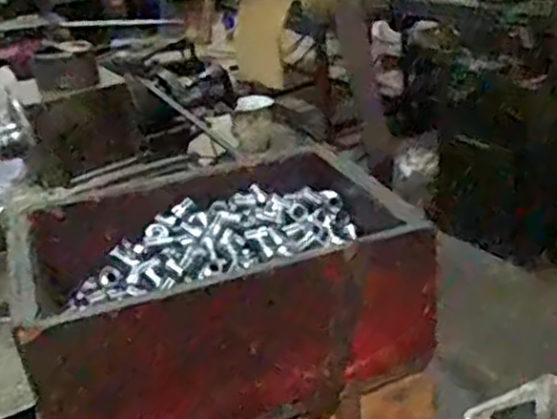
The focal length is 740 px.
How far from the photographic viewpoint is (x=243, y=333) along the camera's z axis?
63.1 cm

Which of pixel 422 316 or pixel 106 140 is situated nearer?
pixel 422 316

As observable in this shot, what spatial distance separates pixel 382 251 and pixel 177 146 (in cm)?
77.6

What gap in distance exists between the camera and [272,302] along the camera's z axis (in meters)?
0.62

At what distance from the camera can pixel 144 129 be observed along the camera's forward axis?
1.33 meters

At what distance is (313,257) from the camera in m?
0.61

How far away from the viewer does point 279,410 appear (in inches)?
26.10

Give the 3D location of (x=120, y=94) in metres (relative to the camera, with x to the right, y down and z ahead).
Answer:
(-0.276, -0.201, 1.310)

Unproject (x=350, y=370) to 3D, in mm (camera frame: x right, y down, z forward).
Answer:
(66, 148, 673)

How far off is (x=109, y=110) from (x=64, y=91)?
8.2 cm

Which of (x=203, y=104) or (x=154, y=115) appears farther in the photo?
(x=203, y=104)

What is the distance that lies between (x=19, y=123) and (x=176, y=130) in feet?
0.86

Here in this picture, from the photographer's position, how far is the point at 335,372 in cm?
66.6

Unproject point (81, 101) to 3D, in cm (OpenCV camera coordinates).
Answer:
(-33.9, -18.6, 129.1)

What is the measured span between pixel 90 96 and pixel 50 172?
15.2cm

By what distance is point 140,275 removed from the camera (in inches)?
29.07

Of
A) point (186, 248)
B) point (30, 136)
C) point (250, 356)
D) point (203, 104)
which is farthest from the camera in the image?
point (203, 104)

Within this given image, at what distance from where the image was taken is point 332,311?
64.3 centimetres

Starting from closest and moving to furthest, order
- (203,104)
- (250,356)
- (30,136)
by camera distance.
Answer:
(250,356), (30,136), (203,104)

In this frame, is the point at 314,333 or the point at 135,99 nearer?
the point at 314,333

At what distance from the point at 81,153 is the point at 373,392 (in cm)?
80.7

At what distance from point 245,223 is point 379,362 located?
0.19 m

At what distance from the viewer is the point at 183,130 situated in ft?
4.38
